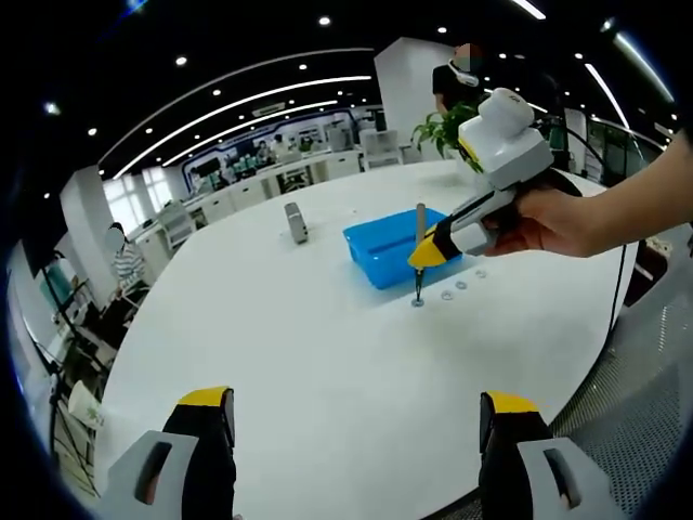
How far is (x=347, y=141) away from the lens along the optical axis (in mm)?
2964

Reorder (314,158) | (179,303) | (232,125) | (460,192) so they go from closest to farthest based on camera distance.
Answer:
(179,303), (460,192), (314,158), (232,125)

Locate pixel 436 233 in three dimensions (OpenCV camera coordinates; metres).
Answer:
(0.075, -0.047, 0.208)

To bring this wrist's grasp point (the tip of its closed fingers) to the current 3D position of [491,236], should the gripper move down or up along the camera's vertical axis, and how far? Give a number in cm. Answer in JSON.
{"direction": "up", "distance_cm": 9.9}

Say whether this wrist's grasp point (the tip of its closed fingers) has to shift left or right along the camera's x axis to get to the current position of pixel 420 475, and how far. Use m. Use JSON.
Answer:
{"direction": "right", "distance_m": 0.044}

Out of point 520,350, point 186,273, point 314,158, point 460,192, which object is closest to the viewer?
point 520,350

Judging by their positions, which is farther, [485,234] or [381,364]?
[381,364]

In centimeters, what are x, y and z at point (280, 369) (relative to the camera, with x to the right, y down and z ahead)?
(-8.8, 9.8, 23.3)

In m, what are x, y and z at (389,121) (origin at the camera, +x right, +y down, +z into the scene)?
(0.497, -2.691, 3.120)

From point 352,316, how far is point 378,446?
0.16m

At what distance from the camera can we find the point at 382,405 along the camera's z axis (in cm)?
18.5

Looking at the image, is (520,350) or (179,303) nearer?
(520,350)

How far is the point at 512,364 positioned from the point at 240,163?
5851 millimetres

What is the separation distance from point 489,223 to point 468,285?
0.459 feet

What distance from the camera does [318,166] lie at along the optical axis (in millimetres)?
2769

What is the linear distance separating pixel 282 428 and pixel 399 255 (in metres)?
0.24

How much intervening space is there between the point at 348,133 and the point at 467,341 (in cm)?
359.9

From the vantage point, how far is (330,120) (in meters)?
4.29

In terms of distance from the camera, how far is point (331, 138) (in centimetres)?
291.7

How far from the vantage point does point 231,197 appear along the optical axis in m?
2.21

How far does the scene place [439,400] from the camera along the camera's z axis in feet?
0.58

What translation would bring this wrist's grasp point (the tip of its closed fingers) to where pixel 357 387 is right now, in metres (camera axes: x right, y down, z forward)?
(-0.005, 0.042, 0.089)

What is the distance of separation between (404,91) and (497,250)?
3546 millimetres

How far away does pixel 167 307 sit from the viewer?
1.270 feet

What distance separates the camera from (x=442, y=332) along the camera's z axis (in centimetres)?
24.0

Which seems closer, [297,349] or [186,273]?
[297,349]

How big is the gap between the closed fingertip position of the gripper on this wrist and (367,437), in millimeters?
86
